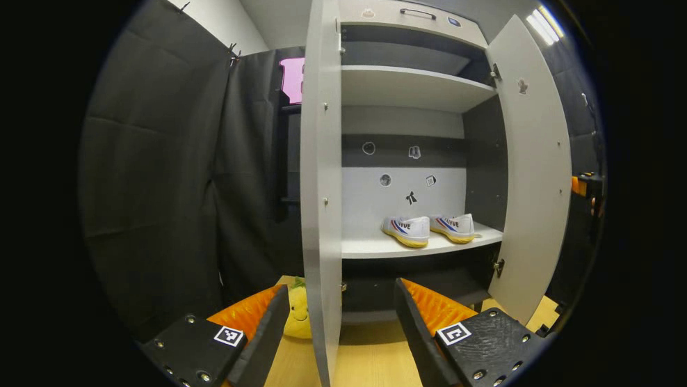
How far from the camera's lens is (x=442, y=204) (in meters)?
0.76

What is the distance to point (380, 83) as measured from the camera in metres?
0.51

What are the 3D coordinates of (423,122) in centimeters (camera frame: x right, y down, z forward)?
(28.3, -27.8, 71.0)

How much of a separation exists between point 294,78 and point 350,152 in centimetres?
68.1

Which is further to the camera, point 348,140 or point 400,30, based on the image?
point 348,140

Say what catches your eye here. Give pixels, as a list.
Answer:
- shoes (414, 232)

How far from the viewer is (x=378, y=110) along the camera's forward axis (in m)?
0.68

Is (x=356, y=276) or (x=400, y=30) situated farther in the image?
(x=356, y=276)

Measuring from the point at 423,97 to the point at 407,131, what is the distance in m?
0.15

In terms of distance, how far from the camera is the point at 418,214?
752 millimetres

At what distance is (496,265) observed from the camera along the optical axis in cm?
52.1

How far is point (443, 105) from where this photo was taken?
0.66m

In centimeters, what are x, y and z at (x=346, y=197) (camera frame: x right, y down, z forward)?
(1.0, 1.4, 70.5)

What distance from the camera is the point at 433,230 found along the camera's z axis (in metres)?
0.61

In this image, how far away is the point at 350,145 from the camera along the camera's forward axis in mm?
683

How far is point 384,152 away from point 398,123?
12.6cm

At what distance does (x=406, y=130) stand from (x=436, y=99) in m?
0.16

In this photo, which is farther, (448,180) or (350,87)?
(448,180)
